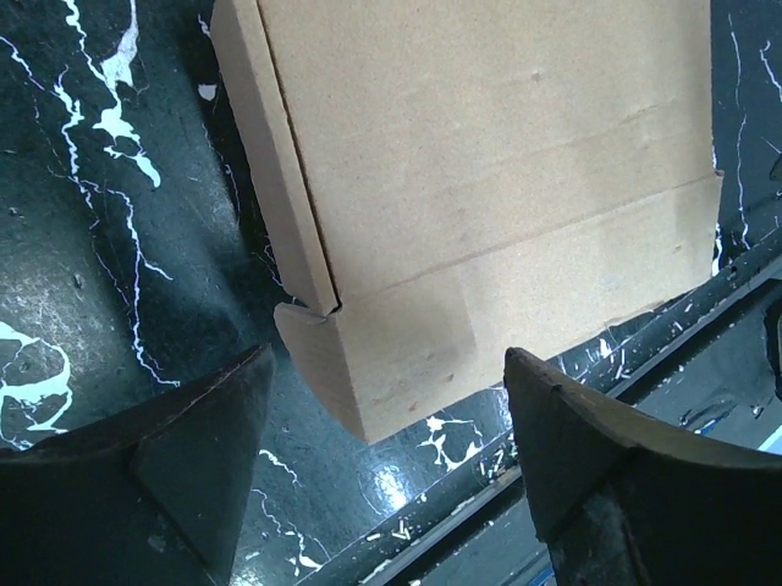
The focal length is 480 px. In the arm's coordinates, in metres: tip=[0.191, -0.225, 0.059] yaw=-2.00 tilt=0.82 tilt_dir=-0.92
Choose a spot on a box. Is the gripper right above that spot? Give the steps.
Box: pixel (484, 177)
Where the gripper would land: (386, 359)
Offset right in the picture: about 0.032 m
Offset up in the picture: about 0.057 m
Picture right, in the arm's axes = (cos(yaw), sin(yaw)) = (cos(-2.00), sin(-2.00)) = (-0.416, -0.909)
Picture up, in the arm's axes = (-sin(yaw), cos(yaw)) = (0.909, -0.416)
Move = offset right * picture right + offset up * picture up = 0.032 * (-0.416, -0.909) + 0.057 * (0.909, -0.416) = (0.039, -0.053) m
New position = tip + move = (0.191, -0.225) + (0.039, -0.053) = (0.230, -0.278) m
Distance to move = sqrt(0.039^2 + (-0.053)^2) = 0.066 m
Lined up (within 0.02 m)? 0.066 >= 0.02, so no
